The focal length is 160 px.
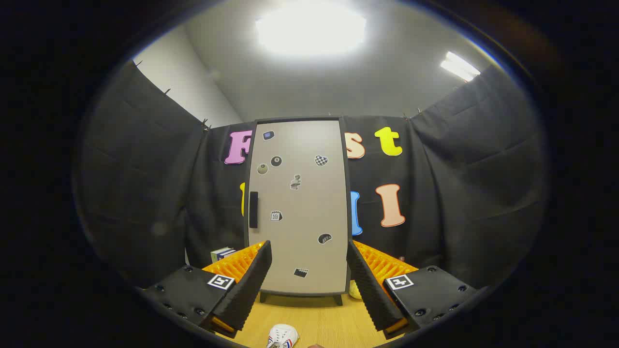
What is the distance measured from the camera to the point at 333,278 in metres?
0.458

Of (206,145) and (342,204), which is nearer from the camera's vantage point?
(342,204)

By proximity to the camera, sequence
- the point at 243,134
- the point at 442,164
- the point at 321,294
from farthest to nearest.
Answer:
the point at 243,134
the point at 442,164
the point at 321,294

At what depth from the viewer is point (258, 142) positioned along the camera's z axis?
0.603 m

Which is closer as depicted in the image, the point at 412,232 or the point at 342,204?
the point at 342,204

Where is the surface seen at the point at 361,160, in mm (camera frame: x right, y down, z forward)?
(313, -151, 998)

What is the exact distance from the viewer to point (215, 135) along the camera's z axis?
1.164m

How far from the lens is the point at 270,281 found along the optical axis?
0.454 m

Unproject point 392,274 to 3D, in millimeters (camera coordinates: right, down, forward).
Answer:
(52, 72, 78)

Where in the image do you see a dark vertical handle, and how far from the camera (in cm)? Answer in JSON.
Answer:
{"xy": [253, 210], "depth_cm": 51.4}

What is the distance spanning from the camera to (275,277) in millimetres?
459

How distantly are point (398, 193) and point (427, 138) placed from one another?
513 mm

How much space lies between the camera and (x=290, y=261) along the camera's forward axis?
0.477 m

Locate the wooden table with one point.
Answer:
(318,319)

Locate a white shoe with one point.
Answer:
[283,337]

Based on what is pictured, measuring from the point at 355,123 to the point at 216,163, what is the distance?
44.06 inches

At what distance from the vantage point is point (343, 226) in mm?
502

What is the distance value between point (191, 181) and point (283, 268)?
112.5cm

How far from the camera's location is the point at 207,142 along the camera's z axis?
3.762 feet

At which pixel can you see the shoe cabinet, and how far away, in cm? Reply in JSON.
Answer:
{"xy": [300, 205], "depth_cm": 52.5}

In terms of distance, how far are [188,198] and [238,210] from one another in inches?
20.85
